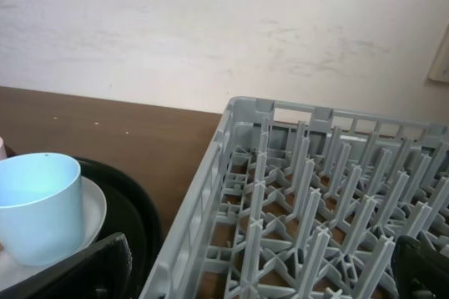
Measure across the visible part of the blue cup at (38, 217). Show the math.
Actual size ≈ 10.1 cm
Edge pixels: (38, 153), (38, 265)
Apparent size = 265 - 153 = 112 px
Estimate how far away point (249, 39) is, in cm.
54.4
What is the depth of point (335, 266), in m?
0.278
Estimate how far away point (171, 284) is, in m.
0.166
